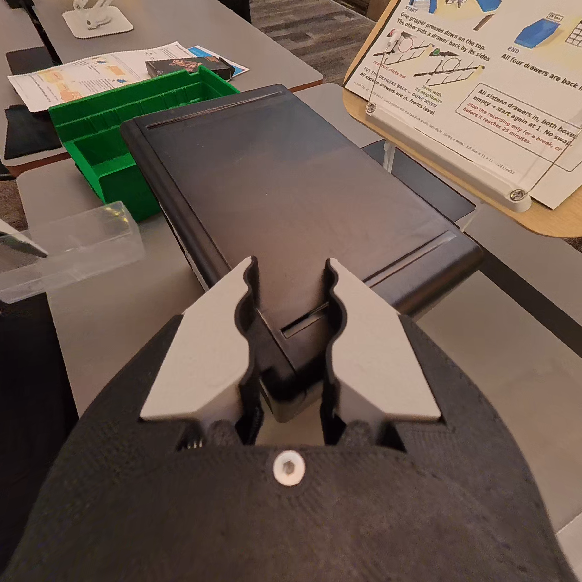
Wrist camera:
From where this photo was taken, how far away is the spot at 463,35? I need it in cm.

27.9 centimeters

What distance separates the spot at 452,339 from the camera? I need it in cm.

36.7 centimeters

which one is more distant the spot at 64,174 or the spot at 122,225

The spot at 64,174

Tell me how far into the scene the spot at 524,491 sits, measured from the camera. I need it in cm.

5.0 centimeters

Camera distance of the spot at 25,407? I need it in cm.

31.0 centimeters

How far is the spot at 370,60 from where the picture was taken? I need it in cm.

33.0 centimeters

what is distance between the spot at 25,407 and the spot at 524,491
I need it in cm.

44.6 centimeters

